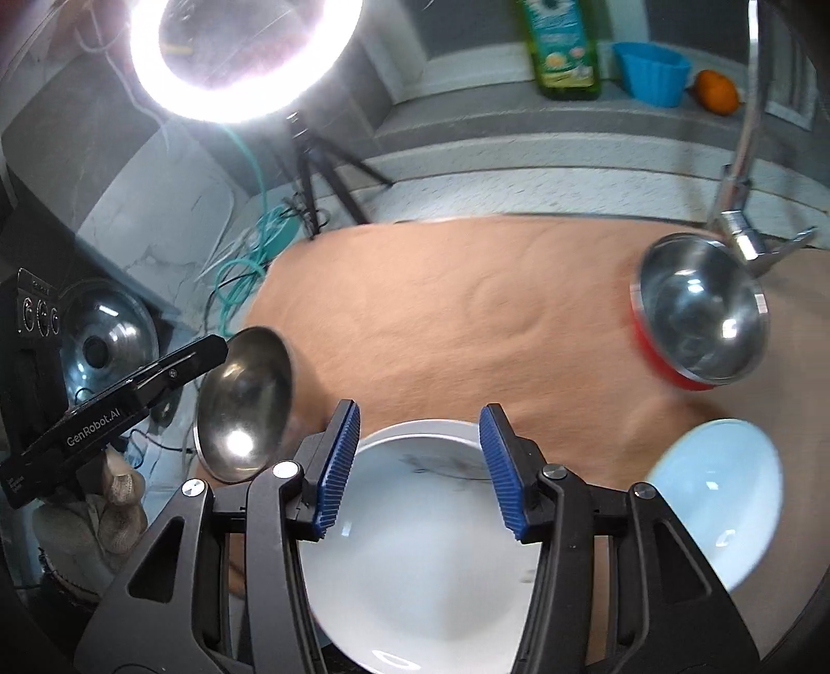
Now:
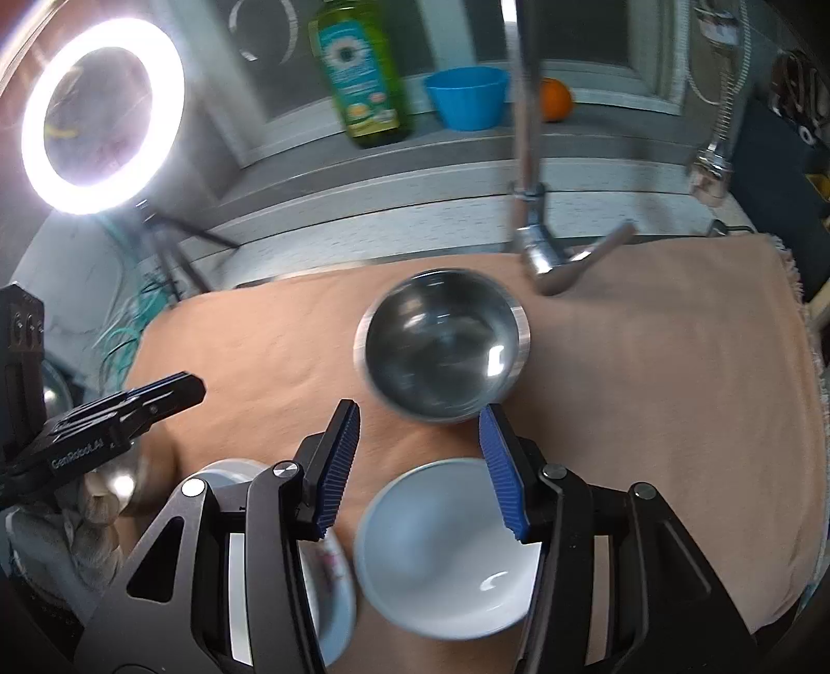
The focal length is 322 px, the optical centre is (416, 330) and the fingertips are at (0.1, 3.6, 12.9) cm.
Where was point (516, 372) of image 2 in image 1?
[757, 350]
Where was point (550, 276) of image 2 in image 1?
[753, 263]
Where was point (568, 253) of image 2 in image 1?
[767, 245]
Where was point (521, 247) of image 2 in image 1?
[727, 230]
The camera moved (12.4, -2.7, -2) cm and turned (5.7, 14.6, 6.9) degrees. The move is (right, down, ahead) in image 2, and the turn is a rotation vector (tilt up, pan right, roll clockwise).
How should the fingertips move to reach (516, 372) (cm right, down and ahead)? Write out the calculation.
Match in image 1: (757, 350)
Lens distortion: too large to triangulate
Depth by eye ≈ 18.4 cm
Right of the camera ≈ 5.9 cm
Down from the camera ≈ 2.5 cm
From the fingertips = (right, down, depth) − fingertips = (5.9, 2.5, 18.4) − (0.1, 3.6, 12.9) = (5.8, -1.1, 5.5) cm
Between the fingers? no
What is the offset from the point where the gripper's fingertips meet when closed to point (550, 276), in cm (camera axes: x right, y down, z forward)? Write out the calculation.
Match in image 1: (753, 263)
Lens distortion: too large to triangulate
Depth by eye ≈ 24.3 cm
Right of the camera ≈ 10.9 cm
Down from the camera ≈ -4.4 cm
From the fingertips = (right, down, depth) − fingertips = (10.9, -4.4, 24.3) − (0.1, 3.6, 12.9) = (10.8, -8.0, 11.4) cm
Between the fingers? no
